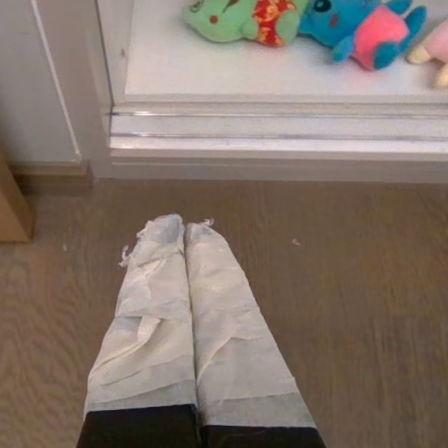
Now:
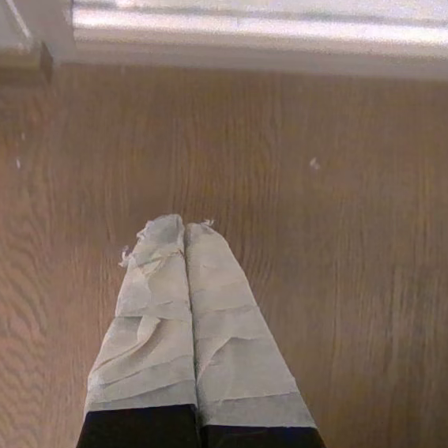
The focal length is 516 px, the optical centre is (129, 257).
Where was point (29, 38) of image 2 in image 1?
[79, 156]
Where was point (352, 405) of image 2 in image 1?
[355, 437]
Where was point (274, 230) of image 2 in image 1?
[269, 292]
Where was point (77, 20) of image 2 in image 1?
[112, 145]
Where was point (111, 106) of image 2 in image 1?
[136, 207]
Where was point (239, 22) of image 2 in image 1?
[227, 143]
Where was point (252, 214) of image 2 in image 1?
[250, 280]
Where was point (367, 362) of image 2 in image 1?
[362, 398]
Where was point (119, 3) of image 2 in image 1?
[142, 134]
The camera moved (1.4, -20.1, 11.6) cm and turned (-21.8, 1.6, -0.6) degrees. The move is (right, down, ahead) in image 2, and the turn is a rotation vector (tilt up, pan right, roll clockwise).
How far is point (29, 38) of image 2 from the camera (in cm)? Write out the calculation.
Same point in image 1: (79, 156)
Lens distortion: small
Corrected for the turn = (79, 156) rotated by (21.8, -1.6, 0.6) degrees = (57, -78)
Disparity in y = -78 - 38 = -116 px
Pixels from centre = -78 - 257 = -335 px
Depth = (focal length * move down - pixels from centre * move ahead) / disparity = (516 * (-20.1) - (-335) * 11.6) / (-116) = (-10371.6 - (-3886)) / (-116) = -6485.6 / (-116) = 55.9 cm
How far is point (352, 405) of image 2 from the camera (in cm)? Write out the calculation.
Same point in image 1: (355, 437)
Lens distortion: small
Corrected for the turn = (355, 437) rotated by (21.8, -1.6, 0.6) degrees = (325, 235)
Disparity in y = 235 - 405 = -170 px
Pixels from centre = 235 - 257 = -22 px
Depth = (focal length * move down - pixels from centre * move ahead) / disparity = (516 * (-20.1) - (-22) * 11.6) / (-170) = (-10371.6 - (-255.2)) / (-170) = -10116.4 / (-170) = 59.5 cm
